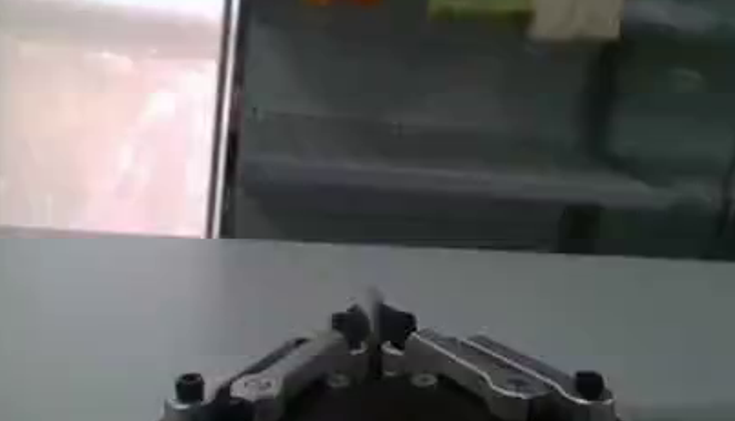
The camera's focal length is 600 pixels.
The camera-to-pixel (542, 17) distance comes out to 106 cm.
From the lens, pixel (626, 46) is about 144 cm away.
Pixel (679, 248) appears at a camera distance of 128 cm.
